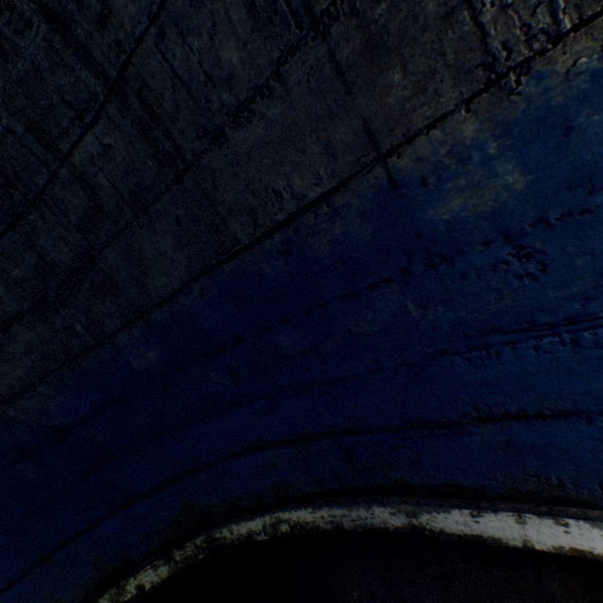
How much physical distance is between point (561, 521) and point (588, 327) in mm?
862

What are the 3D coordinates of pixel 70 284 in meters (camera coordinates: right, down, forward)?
(-1.17, -0.09, 1.53)

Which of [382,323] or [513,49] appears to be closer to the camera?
[513,49]

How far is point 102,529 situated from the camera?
2053 mm

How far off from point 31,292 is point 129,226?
80cm

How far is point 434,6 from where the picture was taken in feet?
2.04

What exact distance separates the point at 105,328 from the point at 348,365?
129 cm

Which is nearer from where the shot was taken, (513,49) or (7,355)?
(513,49)

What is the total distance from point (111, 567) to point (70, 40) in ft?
9.84

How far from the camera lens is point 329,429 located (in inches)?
58.2

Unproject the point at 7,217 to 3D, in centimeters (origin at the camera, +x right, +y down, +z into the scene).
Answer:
(-138, -39, 141)

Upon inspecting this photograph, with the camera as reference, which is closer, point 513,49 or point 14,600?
point 513,49

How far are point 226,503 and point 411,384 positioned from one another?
161 centimetres

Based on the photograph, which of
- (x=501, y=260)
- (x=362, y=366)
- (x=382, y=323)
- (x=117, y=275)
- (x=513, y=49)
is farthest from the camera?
(x=117, y=275)

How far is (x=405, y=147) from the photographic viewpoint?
2.53ft

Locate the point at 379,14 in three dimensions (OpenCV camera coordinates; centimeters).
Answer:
(17, -63, 67)

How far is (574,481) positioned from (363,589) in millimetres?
1041

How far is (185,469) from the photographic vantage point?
193cm

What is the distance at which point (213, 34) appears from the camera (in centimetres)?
82

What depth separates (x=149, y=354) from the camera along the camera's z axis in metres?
1.61

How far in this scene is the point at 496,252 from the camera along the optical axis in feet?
2.63

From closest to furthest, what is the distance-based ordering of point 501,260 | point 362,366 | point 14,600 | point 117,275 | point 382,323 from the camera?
point 501,260 < point 382,323 < point 362,366 < point 117,275 < point 14,600

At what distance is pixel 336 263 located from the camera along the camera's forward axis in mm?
1021
